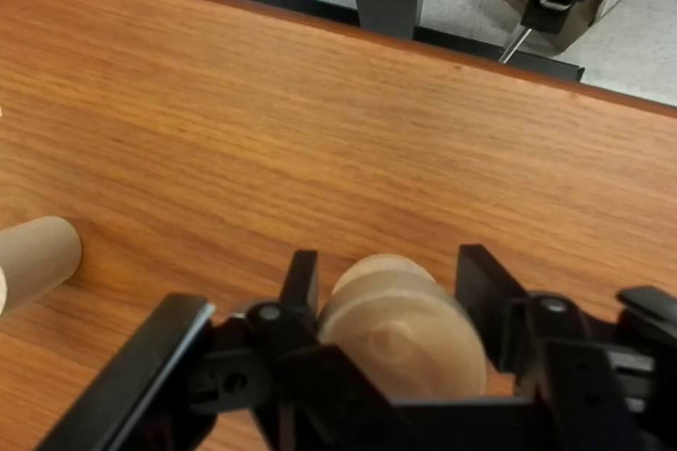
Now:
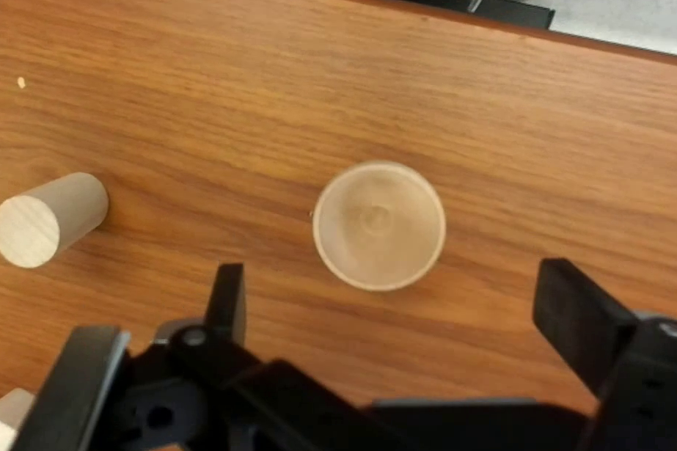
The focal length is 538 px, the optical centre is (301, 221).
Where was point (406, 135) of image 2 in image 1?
[430, 200]
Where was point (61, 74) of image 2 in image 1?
[42, 105]
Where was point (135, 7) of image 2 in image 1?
[130, 36]
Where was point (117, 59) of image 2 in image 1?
[106, 93]
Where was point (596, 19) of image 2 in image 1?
[628, 80]
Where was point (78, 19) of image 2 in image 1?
[67, 46]
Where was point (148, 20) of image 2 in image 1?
[143, 52]
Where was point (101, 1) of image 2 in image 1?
[93, 27]
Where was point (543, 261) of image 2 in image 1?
moved
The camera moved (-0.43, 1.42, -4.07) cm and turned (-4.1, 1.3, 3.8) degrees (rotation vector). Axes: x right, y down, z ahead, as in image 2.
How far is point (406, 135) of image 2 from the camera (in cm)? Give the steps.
In image 1: (430, 200)
Lens distortion: small
Without the rotation = (430, 200) rotated by (4.1, -1.3, -3.8) degrees = (415, 153)
Disparity in y = 153 − 135 = 18 px
Pixels from centre = 153 − 221 = -68 px
Depth = (focal length × move down − pixels from centre × move ahead) / disparity = (538 × 1.42 − (-68) × (-4.07)) / 18 = (763.96 − 276.76) / 18 = 487.2 / 18 = 27.1 cm
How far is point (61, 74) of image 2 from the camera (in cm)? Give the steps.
In image 1: (42, 105)
Lens distortion: small
Without the rotation = (42, 105) rotated by (4.1, -1.3, -3.8) degrees = (13, 81)
Disparity in x = 13 − 61 = -48 px
Pixels from centre = 13 − 301 = -288 px
Depth = (focal length × move right − pixels from centre × move ahead) / disparity = (538 × (-0.43) − (-288) × (-4.07)) / (-48) = (-231.34 − 1172.16) / (-48) = -1403.5 / (-48) = 29.2 cm
